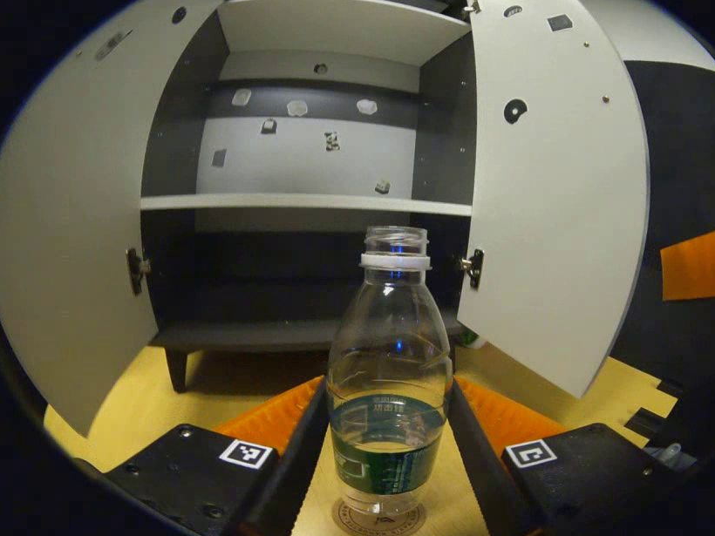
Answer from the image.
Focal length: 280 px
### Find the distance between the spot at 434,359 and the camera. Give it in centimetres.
In this image, the depth of the spot at 434,359 is roughly 11.1 cm.

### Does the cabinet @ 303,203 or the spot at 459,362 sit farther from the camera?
Of the cabinet @ 303,203 and the spot at 459,362, the one with the larger depth is the spot at 459,362.

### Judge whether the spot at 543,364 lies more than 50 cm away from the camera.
no

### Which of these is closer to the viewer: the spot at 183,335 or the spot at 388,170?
From the camera's viewpoint, the closer of the spot at 183,335 and the spot at 388,170 is the spot at 183,335.

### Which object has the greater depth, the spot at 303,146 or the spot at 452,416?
Between the spot at 303,146 and the spot at 452,416, the more distant from the lens is the spot at 303,146.

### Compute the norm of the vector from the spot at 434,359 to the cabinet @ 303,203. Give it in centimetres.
The straight-line distance between the spot at 434,359 and the cabinet @ 303,203 is 24.3 cm.

